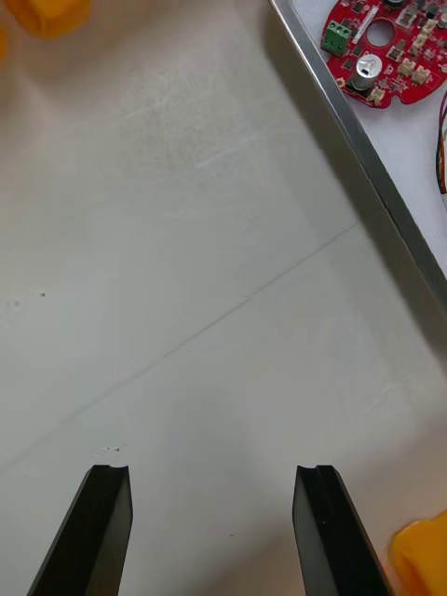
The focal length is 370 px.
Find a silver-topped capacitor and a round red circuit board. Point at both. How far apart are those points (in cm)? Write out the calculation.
Silver-topped capacitor: pixel (368, 69), depth ≈ 22.7 cm
Round red circuit board: pixel (416, 59), depth ≈ 23.8 cm
Offset in the image plane ≈ 3.9 cm
Depth offset = 23.8 - 22.7 = 1.1 cm
Straight-line distance = √(offset in the image plane² + depth offset²) = √(3.9² + 1.1²) = 4.1 cm
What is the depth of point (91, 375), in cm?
25.8
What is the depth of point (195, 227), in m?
0.257
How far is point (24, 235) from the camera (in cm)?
24.9
